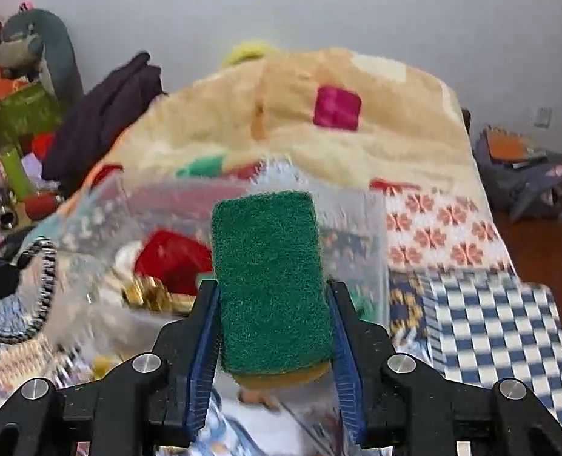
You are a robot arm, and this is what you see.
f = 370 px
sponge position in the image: (271, 280)
